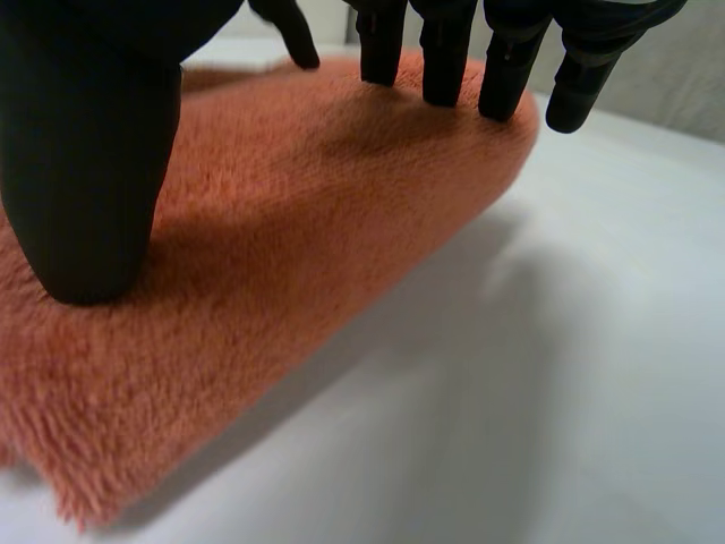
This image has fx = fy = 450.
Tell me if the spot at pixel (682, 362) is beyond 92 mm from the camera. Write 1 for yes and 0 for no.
1
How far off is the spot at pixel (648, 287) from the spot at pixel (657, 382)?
65 mm
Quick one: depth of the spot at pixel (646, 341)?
166 mm
